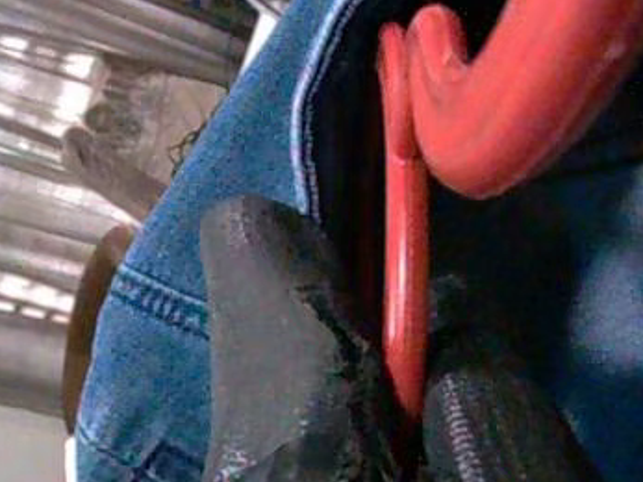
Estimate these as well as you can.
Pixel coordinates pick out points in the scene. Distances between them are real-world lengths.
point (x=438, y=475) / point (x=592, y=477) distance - 1.3 cm
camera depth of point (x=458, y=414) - 6.5 cm
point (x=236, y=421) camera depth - 6.1 cm
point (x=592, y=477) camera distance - 6.3 cm
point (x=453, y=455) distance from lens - 6.3 cm
